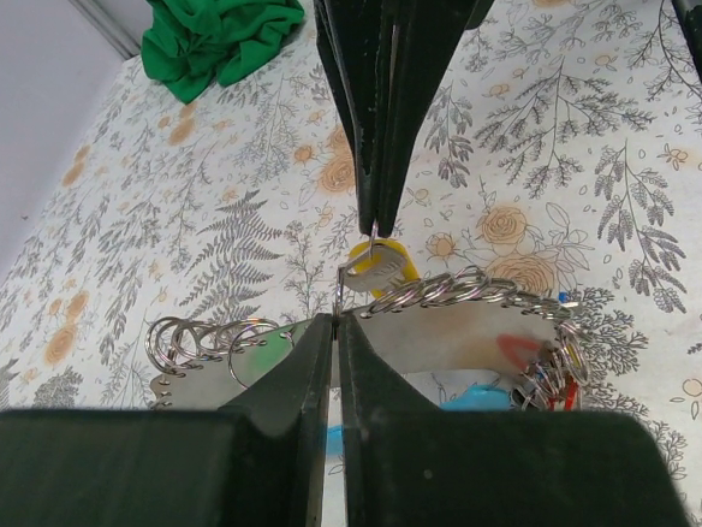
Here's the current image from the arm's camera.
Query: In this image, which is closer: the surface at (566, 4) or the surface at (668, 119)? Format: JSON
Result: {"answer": "surface at (668, 119)"}
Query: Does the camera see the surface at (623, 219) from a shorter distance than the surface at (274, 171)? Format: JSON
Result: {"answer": true}
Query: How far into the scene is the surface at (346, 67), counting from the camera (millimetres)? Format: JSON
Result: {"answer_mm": 125}
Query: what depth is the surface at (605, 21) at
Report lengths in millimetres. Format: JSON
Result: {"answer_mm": 325}
